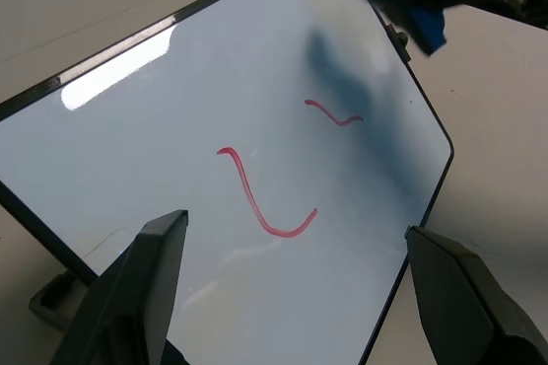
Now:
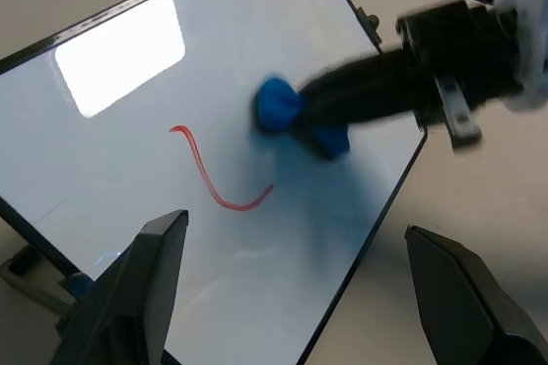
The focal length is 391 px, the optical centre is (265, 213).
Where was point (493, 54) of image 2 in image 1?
moved
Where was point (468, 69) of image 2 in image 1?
moved
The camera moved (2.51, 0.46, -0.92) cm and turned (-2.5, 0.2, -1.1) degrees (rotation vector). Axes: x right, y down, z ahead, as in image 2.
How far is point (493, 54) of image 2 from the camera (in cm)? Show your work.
Same point in image 1: it moved, so can't triangulate
Depth by eye ≈ 20.7 cm
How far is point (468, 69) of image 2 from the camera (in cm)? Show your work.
Same point in image 1: it moved, so can't triangulate
Depth by eye ≈ 21.2 cm
